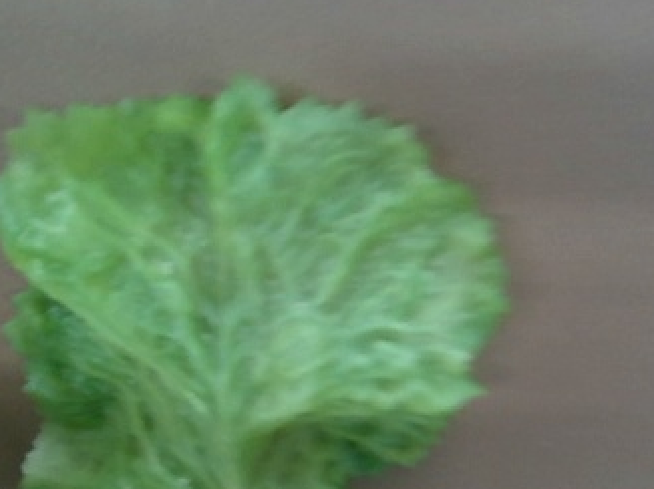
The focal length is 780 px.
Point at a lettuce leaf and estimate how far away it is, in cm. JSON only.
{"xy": [242, 395], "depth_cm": 17.6}
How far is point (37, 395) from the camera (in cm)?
19.6
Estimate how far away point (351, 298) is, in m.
0.175
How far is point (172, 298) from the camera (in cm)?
16.9
